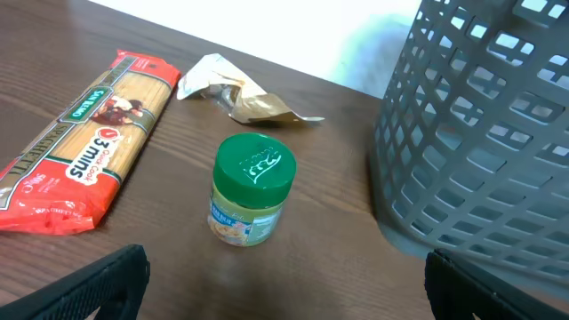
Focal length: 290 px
1. From the camera's view, a person staring at the crumpled pale wrapper hears 'look at the long red pasta packet seen at column 85, row 150'. Which way do they turn, left or right?
1) left
2) right
1
2. Leaving out the nearer of the long red pasta packet seen at column 85, row 150 and the crumpled pale wrapper to the camera, is the crumpled pale wrapper the one left?
1) yes
2) no
1
3. If the green lid is to end up where the long red pasta packet seen at column 85, row 150 is now, must it go right or left in the camera view?
1) right
2) left
2
4. If a photographer sorted just the crumpled pale wrapper and the green lid into near and far layers, would the green lid go in the foreground or the background?
1) the background
2) the foreground
2
5. Which of the image's two halves, left or right, should you print if you want the part of the container seen at column 480, row 133 out of the print?
1) left
2) right
1
6. If the items were numbered upward starting from the bottom of the picture, which of the crumpled pale wrapper or the long red pasta packet seen at column 85, row 150 gets the larger number?
1) the long red pasta packet
2) the crumpled pale wrapper
2
